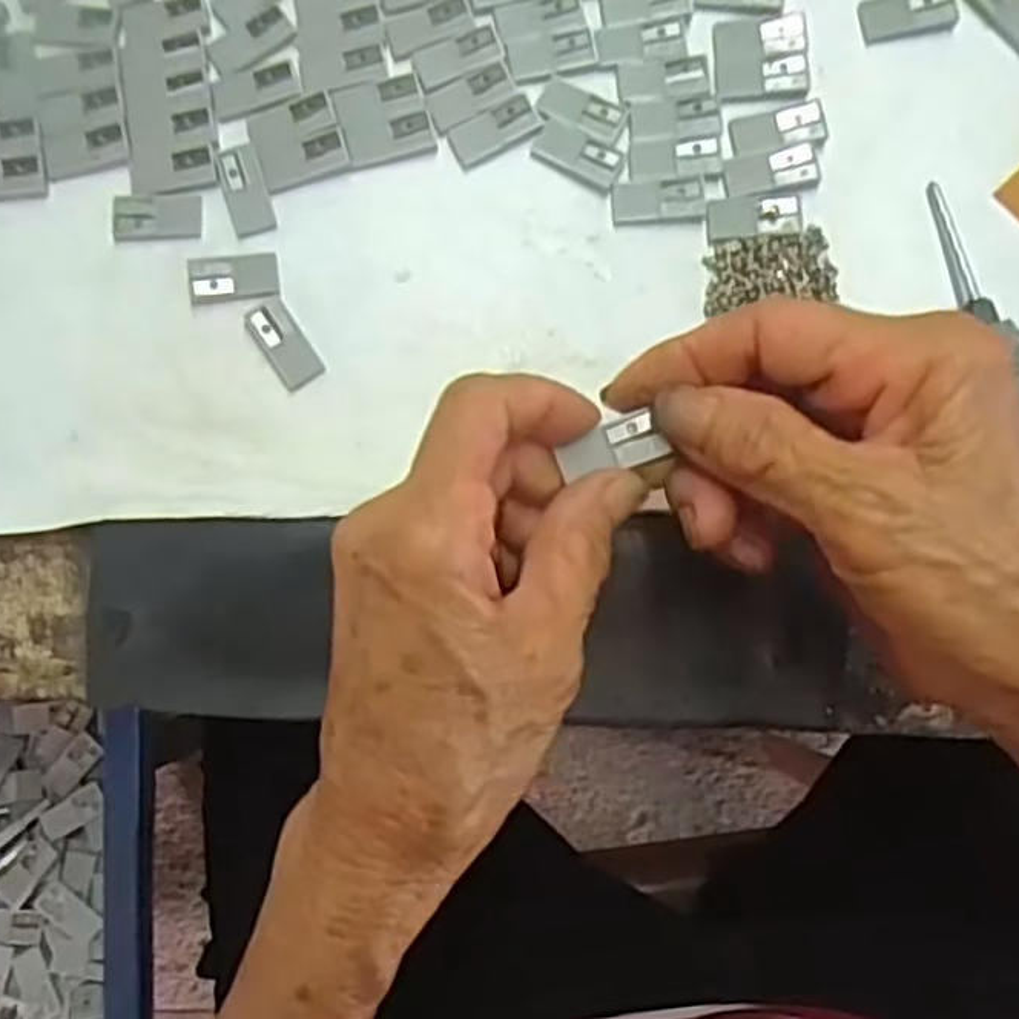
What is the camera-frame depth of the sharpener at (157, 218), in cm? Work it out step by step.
Edges: (112, 219), (202, 216)
True size across the line of sight ≈ 2.9 cm
Size in pixels = √((202 − 112)² + (219 − 216)²) = 90 px
Focal length ≈ 950 px
Distance from the camera = focal length × true size / size in pixels = 950 × 2.9 / 90 = 30.6 cm
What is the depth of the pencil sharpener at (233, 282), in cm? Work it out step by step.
Edges: (188, 283), (279, 274)
True size across the line of sight ≈ 2.9 cm
Size in pixels = √((279 − 188)² + (283 − 274)²) = 91 px
Distance from the camera = focal length × true size / size in pixels = 950 × 2.9 / 91 = 30.3 cm
